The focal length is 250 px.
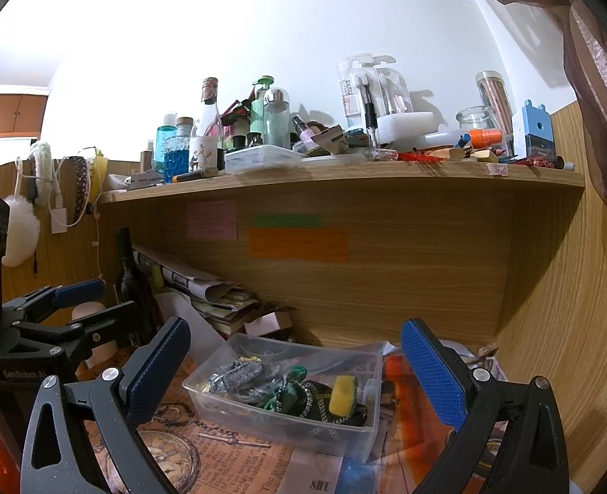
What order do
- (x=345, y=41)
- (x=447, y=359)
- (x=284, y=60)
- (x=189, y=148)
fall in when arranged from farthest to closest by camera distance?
(x=284, y=60), (x=345, y=41), (x=189, y=148), (x=447, y=359)

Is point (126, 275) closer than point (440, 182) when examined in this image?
No

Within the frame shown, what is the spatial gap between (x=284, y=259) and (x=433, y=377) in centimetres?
42.8

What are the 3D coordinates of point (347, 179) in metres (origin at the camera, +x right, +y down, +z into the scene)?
(0.041, -0.063, 0.229)

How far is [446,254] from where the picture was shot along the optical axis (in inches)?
15.38

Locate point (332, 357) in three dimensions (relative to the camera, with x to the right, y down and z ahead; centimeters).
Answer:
(4.8, 17.9, 38.2)

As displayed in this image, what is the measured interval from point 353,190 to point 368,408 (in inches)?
13.40

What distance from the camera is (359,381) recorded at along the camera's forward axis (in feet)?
1.227

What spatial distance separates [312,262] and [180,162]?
0.958ft

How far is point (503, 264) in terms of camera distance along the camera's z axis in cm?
35.1

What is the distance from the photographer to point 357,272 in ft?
1.484

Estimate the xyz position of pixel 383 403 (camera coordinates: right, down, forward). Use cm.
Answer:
(12.9, 24.4, 32.9)

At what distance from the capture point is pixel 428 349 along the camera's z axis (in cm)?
8.5

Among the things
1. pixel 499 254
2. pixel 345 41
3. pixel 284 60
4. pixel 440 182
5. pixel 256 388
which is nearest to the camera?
pixel 440 182

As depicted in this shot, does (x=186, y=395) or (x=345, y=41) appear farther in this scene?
(x=345, y=41)

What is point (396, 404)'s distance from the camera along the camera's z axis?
321 millimetres

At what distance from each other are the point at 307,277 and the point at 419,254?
21.5 cm

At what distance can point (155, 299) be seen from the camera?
1.300 feet

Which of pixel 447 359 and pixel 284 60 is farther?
pixel 284 60

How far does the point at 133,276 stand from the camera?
14.56 inches

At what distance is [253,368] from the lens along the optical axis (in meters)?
0.295

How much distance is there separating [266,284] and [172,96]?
0.590m

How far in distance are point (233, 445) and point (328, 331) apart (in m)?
0.294
